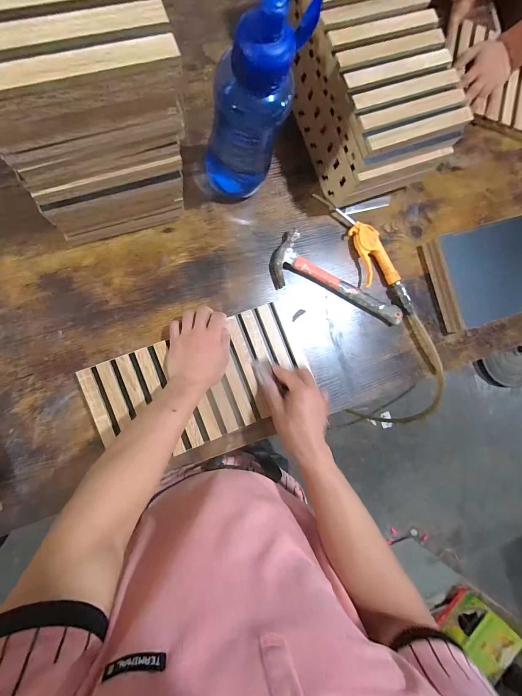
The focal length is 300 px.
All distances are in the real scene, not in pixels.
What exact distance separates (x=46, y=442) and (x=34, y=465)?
0.04m

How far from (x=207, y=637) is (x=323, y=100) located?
0.68 m

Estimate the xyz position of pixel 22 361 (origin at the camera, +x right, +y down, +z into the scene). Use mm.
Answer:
(-386, 22, 456)

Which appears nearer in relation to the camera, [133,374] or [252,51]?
[252,51]

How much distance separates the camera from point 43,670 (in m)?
0.17

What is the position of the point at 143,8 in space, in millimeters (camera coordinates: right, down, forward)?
(-103, -292, 255)

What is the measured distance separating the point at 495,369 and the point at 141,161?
2.02 meters

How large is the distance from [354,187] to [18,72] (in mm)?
443

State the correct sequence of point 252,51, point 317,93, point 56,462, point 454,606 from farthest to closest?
point 454,606, point 317,93, point 56,462, point 252,51

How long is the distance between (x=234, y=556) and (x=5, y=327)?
1.566ft

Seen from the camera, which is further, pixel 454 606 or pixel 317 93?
pixel 454 606

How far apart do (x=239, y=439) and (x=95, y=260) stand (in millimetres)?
392

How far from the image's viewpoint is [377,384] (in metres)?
0.60

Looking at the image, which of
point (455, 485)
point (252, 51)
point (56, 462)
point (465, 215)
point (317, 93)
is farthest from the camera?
point (455, 485)

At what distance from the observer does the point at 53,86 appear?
23.9 cm

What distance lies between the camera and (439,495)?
1.68m

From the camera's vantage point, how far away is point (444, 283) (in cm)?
60.7

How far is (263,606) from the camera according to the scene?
0.24 m

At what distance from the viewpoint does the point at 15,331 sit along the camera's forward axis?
0.45 m

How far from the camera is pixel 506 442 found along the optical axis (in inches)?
70.38

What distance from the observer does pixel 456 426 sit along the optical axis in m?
1.72

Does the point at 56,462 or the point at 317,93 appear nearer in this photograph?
the point at 56,462

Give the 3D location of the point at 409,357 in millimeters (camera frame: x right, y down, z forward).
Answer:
(288, 19, 615)
